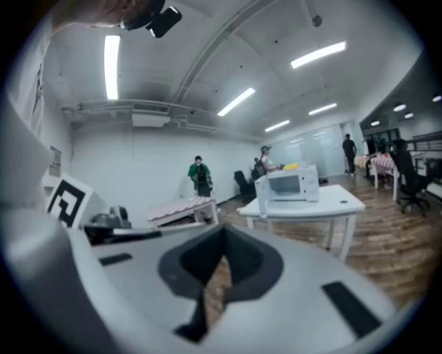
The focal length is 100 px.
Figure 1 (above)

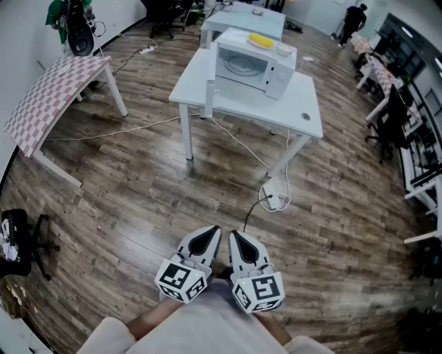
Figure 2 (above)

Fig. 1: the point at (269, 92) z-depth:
312 cm
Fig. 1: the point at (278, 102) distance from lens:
376 cm
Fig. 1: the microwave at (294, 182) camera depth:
94 cm
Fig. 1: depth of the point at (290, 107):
401 cm
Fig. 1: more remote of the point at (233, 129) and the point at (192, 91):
The point at (233, 129)
